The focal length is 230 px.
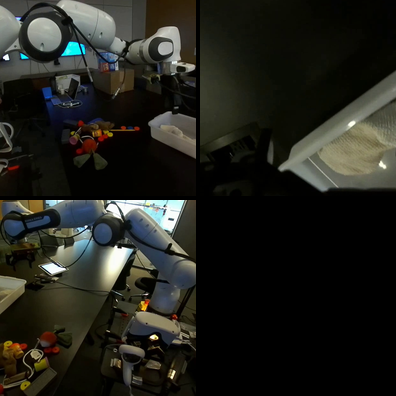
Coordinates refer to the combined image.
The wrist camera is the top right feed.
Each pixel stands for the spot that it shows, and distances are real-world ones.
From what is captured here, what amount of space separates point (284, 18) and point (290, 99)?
14.6 cm

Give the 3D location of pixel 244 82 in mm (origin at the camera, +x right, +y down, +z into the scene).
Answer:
(-100, -29, 432)

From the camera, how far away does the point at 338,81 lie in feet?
1.383

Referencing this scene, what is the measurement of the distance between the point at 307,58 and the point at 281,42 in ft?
0.171

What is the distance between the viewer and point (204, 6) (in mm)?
381

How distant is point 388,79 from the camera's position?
1.318ft

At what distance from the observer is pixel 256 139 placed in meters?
0.481

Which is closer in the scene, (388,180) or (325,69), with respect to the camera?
(325,69)

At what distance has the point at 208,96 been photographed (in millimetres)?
448

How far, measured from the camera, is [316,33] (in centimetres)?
39.0

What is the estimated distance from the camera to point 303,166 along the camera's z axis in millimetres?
500

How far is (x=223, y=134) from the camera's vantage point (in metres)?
0.482

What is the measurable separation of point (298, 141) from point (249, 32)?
231 mm

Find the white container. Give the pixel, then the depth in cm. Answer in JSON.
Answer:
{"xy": [373, 100], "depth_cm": 37.4}

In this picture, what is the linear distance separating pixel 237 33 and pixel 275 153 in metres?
0.255

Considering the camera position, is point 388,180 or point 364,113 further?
point 388,180

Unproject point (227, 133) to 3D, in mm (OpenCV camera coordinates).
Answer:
(-147, 73, 480)
